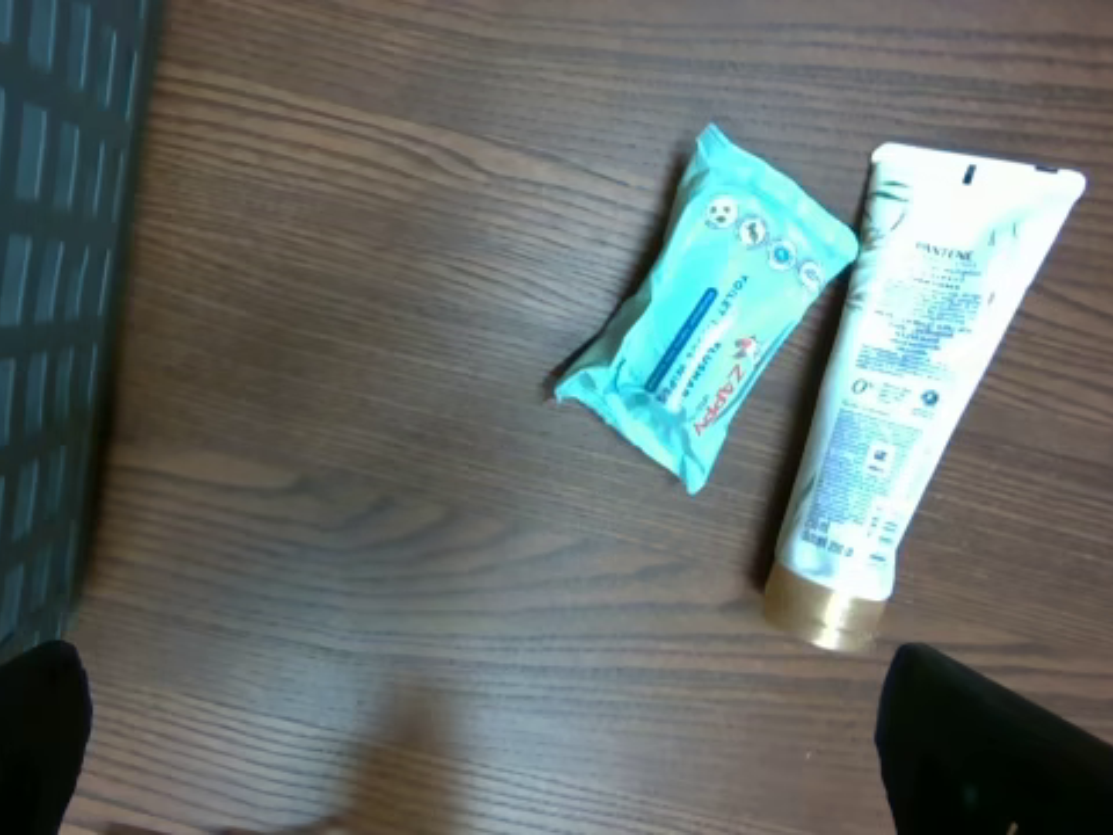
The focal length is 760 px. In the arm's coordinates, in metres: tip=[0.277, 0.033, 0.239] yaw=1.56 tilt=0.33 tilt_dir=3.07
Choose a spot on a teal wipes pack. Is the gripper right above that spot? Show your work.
Teal wipes pack: at (759, 247)
Going straight down, the gripper lands at: (458, 424)
Error right in the picture: about 0.120 m
Error up in the picture: about 0.078 m
Picture right, in the arm's axes = (cos(yaw), sin(yaw)) = (cos(1.56), sin(1.56)) = (0.011, 1.000)
Picture up, in the arm's axes = (-sin(yaw), cos(yaw)) = (-1.000, 0.011)
Move = error right * picture right + error up * picture up = 0.120 * (0.011, 1.000) + 0.078 * (-1.000, 0.011) = (-0.077, 0.121) m
Target = tip + move = (0.277, 0.033) + (-0.077, 0.121) = (0.200, 0.154) m
Distance to move = sqrt((-0.077)^2 + 0.121^2) = 0.143 m
Lined up (within 0.02 m)? 0.143 >= 0.02, so no
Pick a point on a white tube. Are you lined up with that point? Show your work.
White tube: at (965, 212)
Going straight down, the gripper lands at: (458, 424)
Error right in the picture: about 0.213 m
Error up in the picture: about 0.096 m
Picture right, in the arm's axes = (cos(yaw), sin(yaw)) = (cos(1.56), sin(1.56)) = (0.011, 1.000)
Picture up, in the arm's axes = (-sin(yaw), cos(yaw)) = (-1.000, 0.011)
Move = error right * picture right + error up * picture up = 0.213 * (0.011, 1.000) + 0.096 * (-1.000, 0.011) = (-0.094, 0.214) m
Target = tip + move = (0.277, 0.033) + (-0.094, 0.214) = (0.183, 0.247) m
Distance to move = sqrt((-0.094)^2 + 0.214^2) = 0.234 m
Lined up (within 0.02 m)? 0.234 >= 0.02, so no
